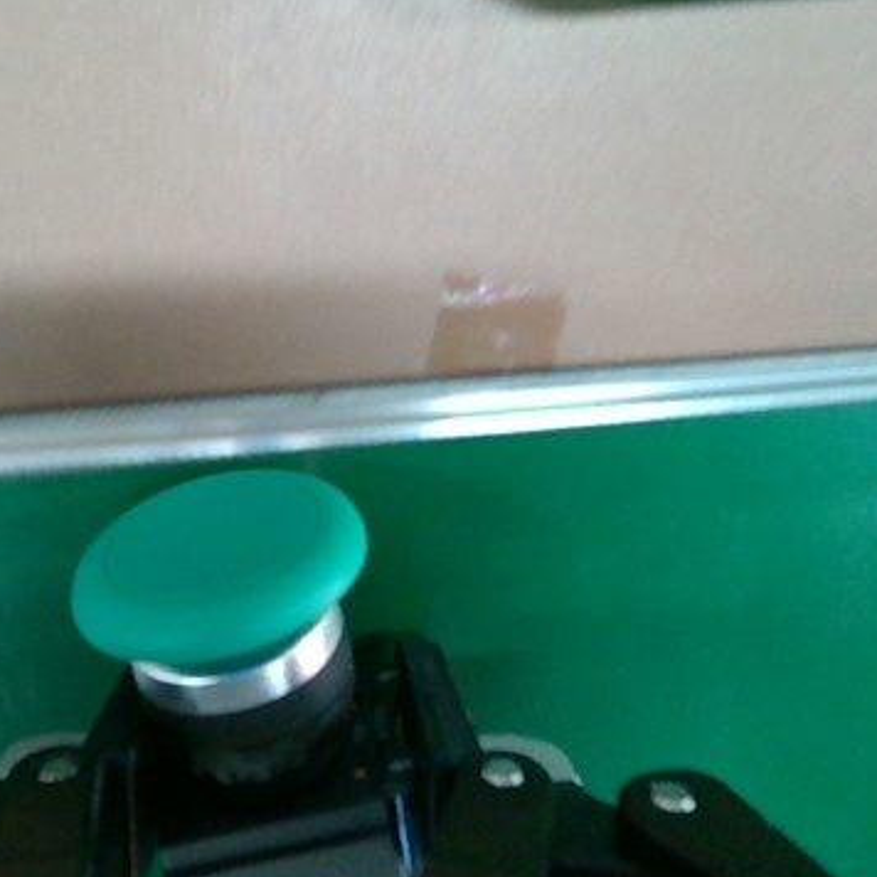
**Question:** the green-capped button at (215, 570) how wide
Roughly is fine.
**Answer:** 40 mm

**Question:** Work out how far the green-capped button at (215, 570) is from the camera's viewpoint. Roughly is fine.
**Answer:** 126 mm

